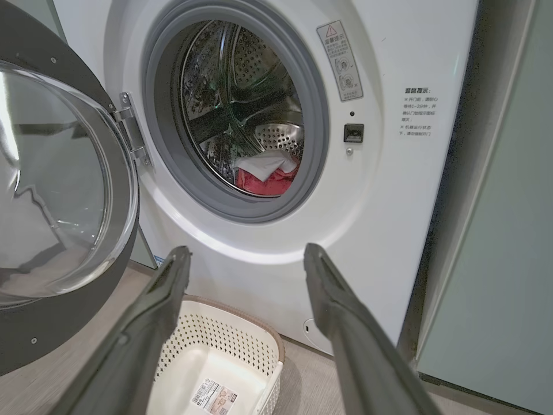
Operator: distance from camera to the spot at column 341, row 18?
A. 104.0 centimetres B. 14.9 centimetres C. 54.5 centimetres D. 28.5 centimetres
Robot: D
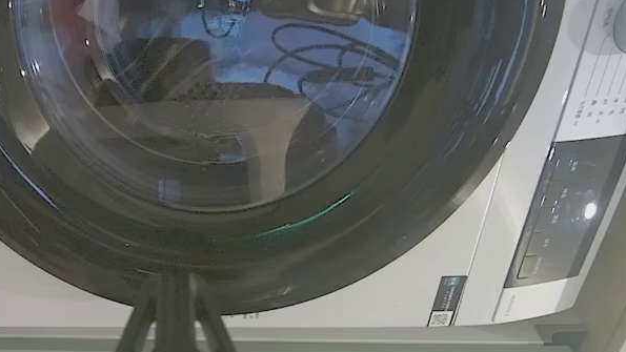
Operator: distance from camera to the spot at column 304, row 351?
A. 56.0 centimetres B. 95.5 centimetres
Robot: A
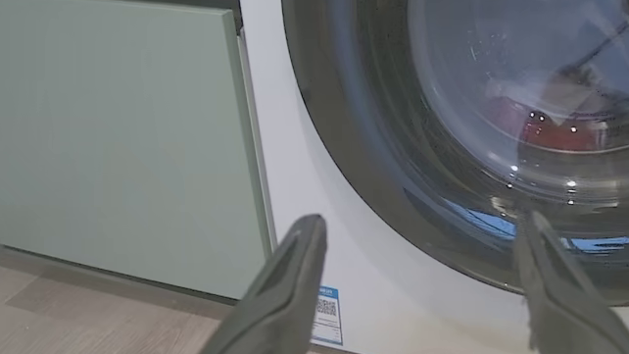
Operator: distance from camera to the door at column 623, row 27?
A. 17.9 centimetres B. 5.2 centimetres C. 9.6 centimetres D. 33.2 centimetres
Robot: D
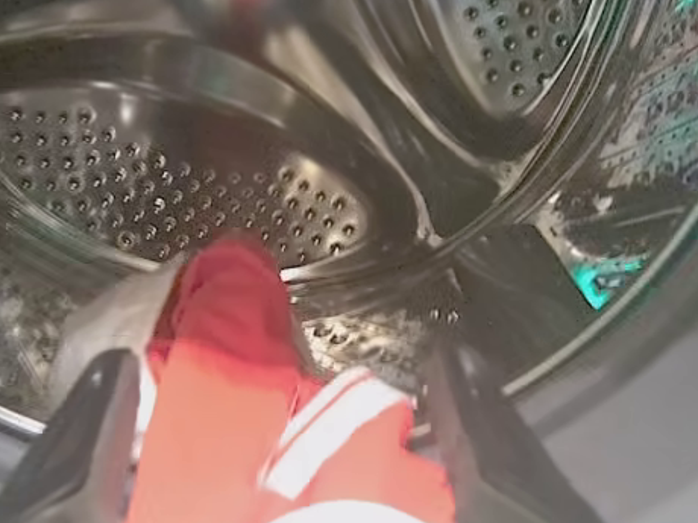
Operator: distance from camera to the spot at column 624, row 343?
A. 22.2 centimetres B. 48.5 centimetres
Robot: A
